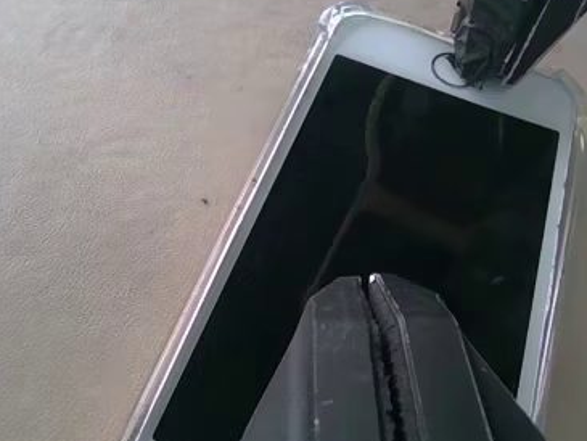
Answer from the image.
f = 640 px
the white phone near 396,243 camera range: 11.9 cm
the spot at 21,414 distance from the white phone near 396,243: 7.0 cm
range to the spot at 385,350: 7.4 cm
the spot at 435,205 distance from viewpoint: 12.5 cm
d(the spot at 333,21, the spot at 58,288): 8.8 cm
